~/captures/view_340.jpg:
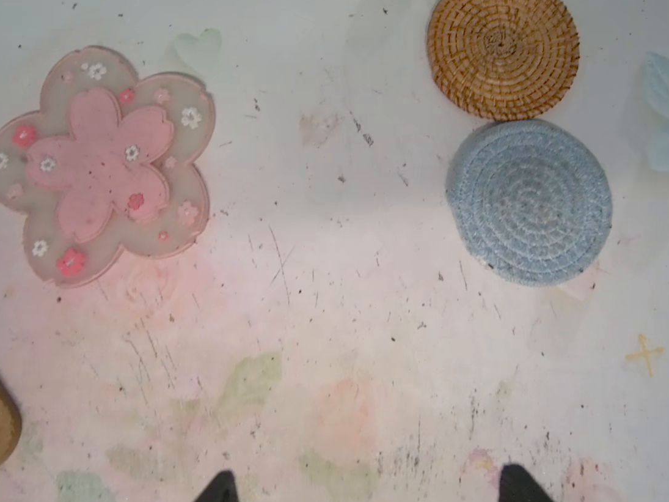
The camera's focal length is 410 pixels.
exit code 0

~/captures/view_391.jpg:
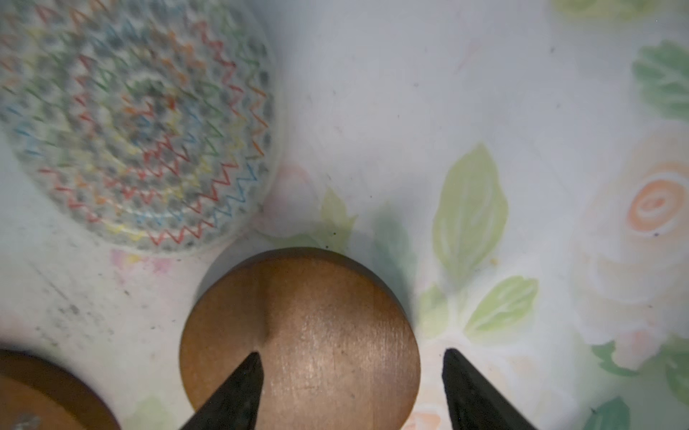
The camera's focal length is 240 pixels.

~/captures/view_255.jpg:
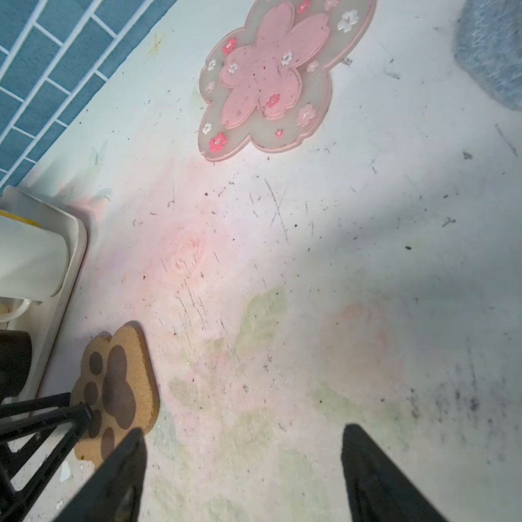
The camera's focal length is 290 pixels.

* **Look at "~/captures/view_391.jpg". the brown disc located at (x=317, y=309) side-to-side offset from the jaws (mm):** left 13
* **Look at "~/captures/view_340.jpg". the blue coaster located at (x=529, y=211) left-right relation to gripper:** right
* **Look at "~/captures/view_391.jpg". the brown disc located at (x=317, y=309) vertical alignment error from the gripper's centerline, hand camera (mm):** up 13
